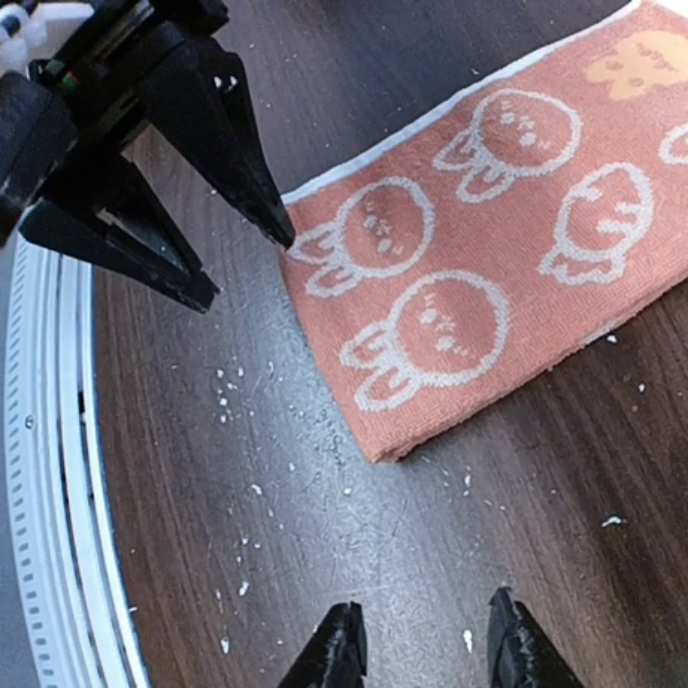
Prompt: How distant is the orange towel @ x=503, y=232 from the gripper fingertips?
1) 3.3 inches
2) 5.8 inches
3) 1.9 inches
Response: 2

